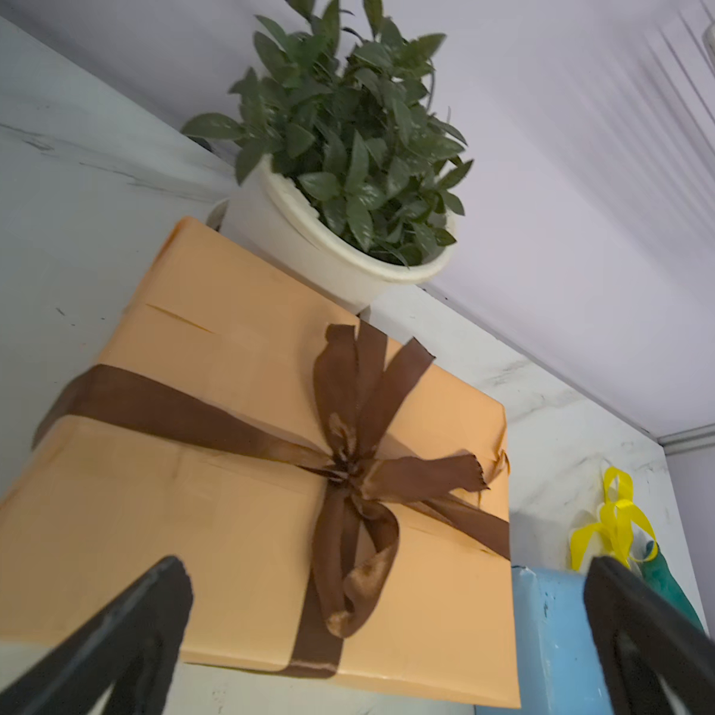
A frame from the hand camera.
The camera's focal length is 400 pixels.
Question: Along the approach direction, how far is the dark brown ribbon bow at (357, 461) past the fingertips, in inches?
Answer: 3.2 in.

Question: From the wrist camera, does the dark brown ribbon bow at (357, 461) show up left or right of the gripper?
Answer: Left.

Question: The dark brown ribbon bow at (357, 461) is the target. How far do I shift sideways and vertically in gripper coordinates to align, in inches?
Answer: Left by 0.6 in; down by 1.4 in.

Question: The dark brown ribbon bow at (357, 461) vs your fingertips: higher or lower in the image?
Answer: Higher.

